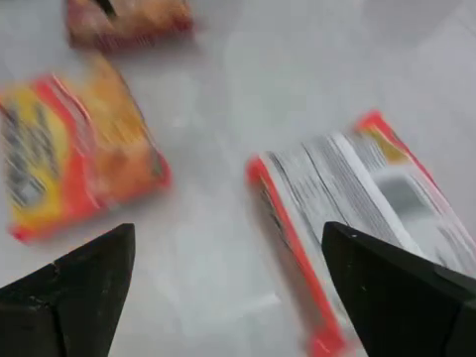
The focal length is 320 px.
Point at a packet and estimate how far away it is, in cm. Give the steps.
Location: (83, 163)
Edge pixels: (4, 168), (142, 119)
Size in the image = √((142 - 4)² + (168 - 119)²) = 146 px
Real size ≈ 10.5 cm
Depth = focal length · real size / size in the image = 320 · 10.5 / 146 = 23.0 cm
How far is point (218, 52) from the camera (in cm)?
31.6
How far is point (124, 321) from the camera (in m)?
0.204
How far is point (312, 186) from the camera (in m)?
0.211
